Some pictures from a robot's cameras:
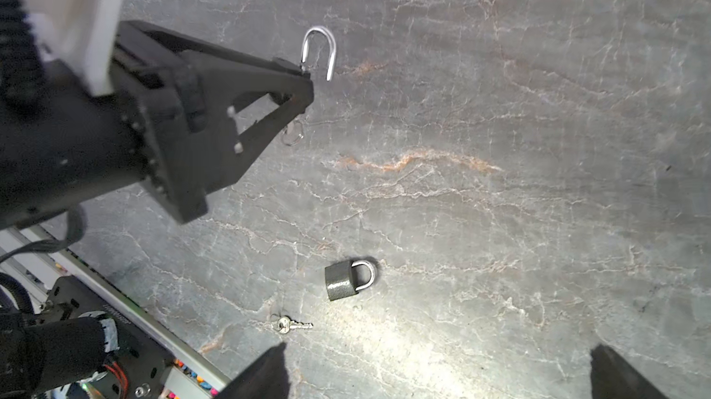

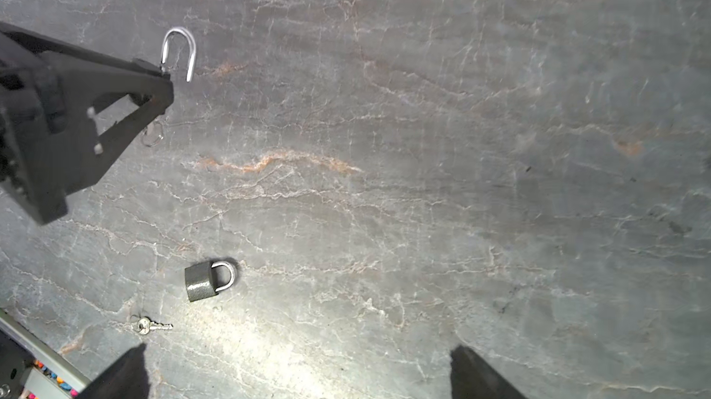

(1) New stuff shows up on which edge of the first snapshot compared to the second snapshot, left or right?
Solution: left
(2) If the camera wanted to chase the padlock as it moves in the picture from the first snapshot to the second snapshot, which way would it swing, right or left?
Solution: left
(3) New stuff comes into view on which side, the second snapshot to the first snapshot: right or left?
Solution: left
